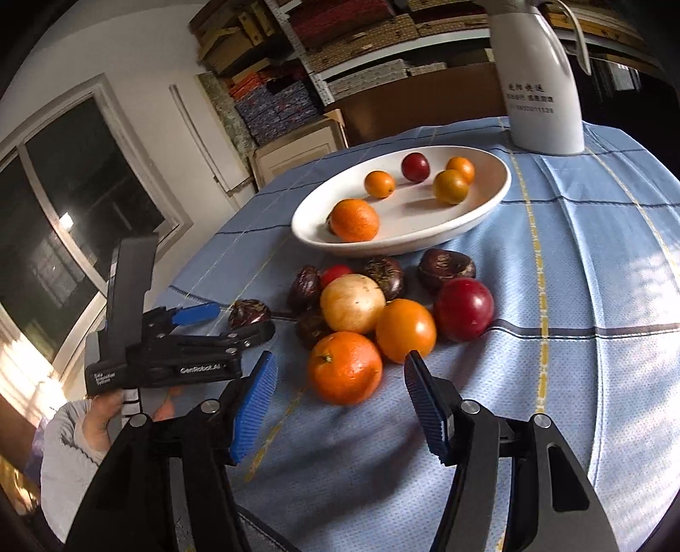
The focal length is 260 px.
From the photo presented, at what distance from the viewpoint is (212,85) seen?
3.631ft

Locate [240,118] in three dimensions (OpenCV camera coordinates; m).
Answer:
(-0.659, -1.111, 1.340)

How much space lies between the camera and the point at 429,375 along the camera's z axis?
9.5 centimetres

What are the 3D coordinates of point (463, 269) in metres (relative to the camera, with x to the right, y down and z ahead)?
(0.083, -0.013, 0.167)

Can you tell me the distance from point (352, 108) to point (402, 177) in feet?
3.281

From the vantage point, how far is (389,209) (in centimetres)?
29.4

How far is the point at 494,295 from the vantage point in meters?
0.161

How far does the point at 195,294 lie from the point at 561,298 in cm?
45.6

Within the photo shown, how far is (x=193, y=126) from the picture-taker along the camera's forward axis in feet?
3.620

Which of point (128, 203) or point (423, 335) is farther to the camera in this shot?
point (128, 203)

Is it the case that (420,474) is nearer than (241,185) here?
Yes

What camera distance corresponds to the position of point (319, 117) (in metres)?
1.131

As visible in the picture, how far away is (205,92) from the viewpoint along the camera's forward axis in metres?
1.090

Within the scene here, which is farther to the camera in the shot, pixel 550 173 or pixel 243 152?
pixel 243 152

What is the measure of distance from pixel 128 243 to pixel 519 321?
0.253m

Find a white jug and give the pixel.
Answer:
(540, 85)

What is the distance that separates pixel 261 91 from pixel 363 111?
2.248ft

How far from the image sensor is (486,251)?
0.195m
